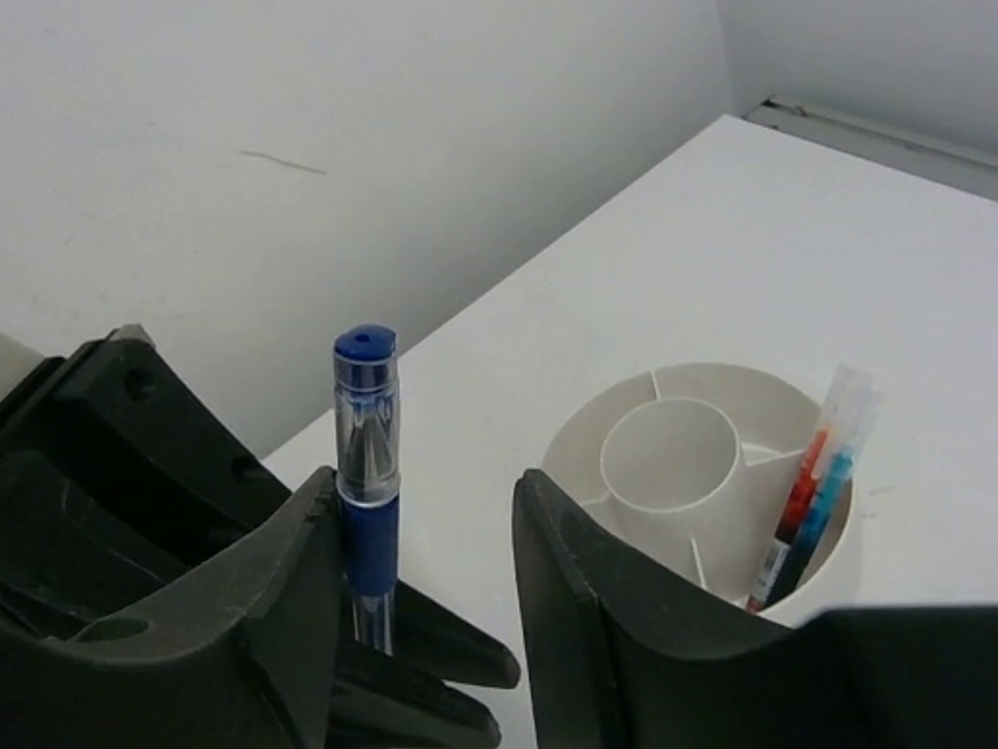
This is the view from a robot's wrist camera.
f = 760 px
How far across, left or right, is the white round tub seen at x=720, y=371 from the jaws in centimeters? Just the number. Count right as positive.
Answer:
+14.7
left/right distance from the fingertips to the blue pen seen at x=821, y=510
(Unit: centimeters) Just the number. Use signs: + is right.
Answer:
+16.6
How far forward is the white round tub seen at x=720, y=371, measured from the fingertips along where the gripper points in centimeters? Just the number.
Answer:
17.5
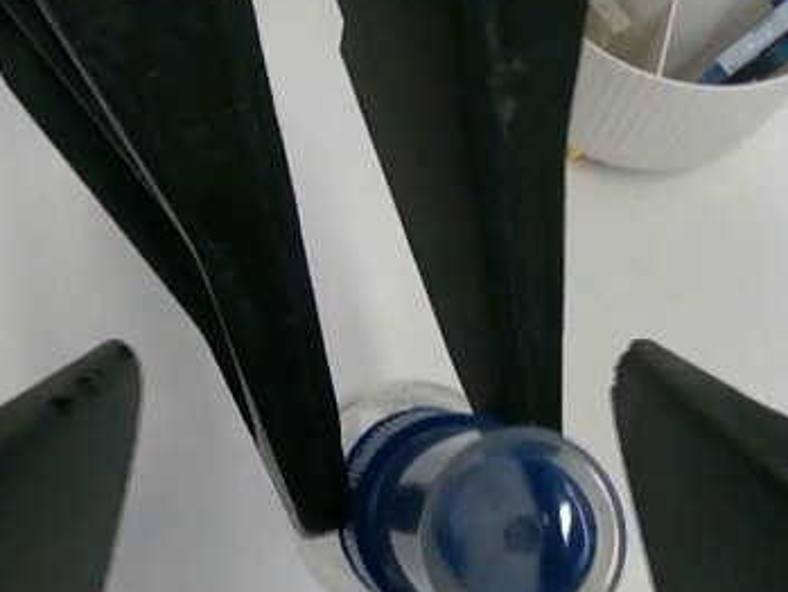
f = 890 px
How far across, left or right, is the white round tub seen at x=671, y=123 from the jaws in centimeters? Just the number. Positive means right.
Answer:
+12.5
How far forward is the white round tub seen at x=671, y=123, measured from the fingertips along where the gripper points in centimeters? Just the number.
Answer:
20.2
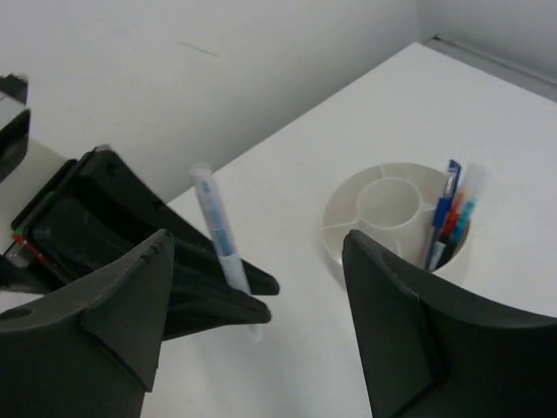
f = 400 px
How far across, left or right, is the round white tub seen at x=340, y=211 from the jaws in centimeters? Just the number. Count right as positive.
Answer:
+8.7
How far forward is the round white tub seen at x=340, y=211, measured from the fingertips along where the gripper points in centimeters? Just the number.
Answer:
18.1
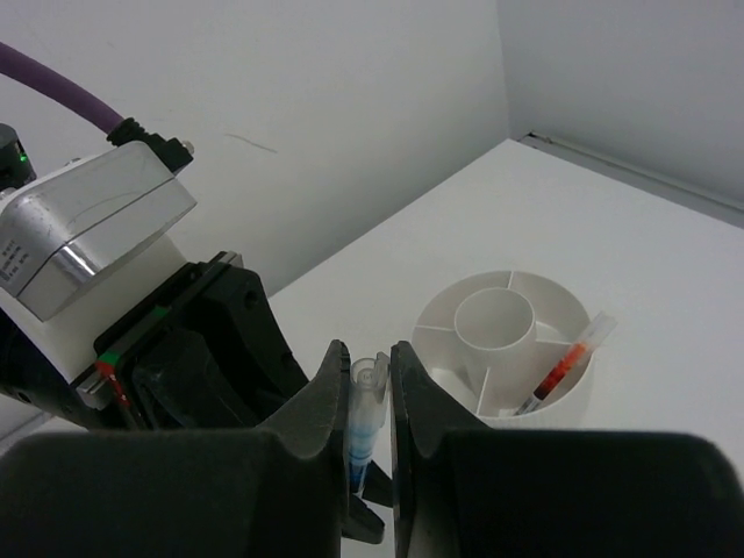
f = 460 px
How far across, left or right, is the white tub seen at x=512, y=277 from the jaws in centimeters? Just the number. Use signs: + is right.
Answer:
+12.4
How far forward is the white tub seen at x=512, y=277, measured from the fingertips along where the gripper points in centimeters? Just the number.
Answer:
19.2
